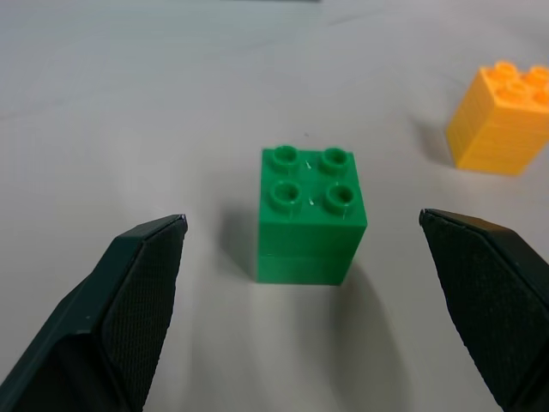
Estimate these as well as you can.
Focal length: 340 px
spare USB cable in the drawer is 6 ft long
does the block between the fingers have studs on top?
Yes, it has four round studs on top.
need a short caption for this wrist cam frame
Gripper poised over toy bricks on a pale surface
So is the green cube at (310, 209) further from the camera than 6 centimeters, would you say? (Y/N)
Y.
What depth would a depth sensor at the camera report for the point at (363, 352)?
About 11.0 centimeters.
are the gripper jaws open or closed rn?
open
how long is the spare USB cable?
6 ft
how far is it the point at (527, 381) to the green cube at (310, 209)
About 6.2 centimeters.
